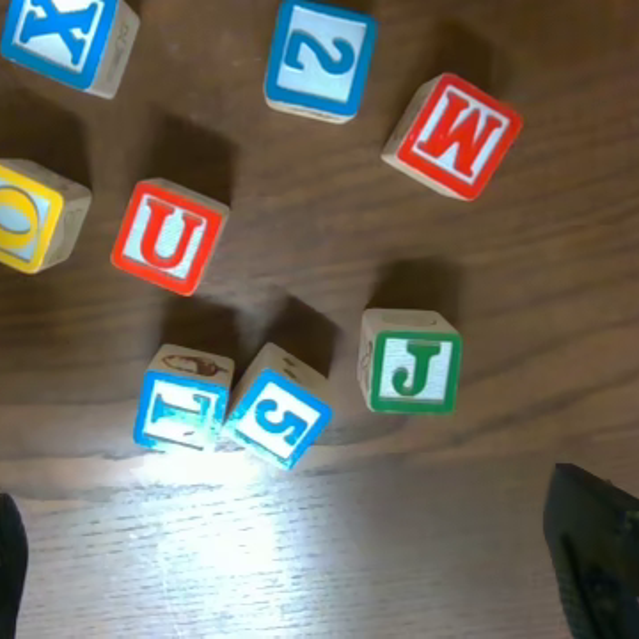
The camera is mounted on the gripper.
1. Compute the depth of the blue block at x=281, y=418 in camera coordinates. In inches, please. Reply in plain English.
The depth is 8.1 inches.
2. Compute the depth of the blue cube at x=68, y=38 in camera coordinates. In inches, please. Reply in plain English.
The depth is 6.9 inches.
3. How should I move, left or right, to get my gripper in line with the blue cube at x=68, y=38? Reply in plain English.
I'm going with left.
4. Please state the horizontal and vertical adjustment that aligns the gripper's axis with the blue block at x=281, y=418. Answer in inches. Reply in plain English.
You'd move 0.2 inches to the right and 1.8 inches down.
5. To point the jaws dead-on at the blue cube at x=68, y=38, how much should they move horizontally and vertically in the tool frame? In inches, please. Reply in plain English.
To center the blue cube at x=68, y=38 on the tool axis, the gripper moves 2.4 inches to the left and 3.0 inches up.
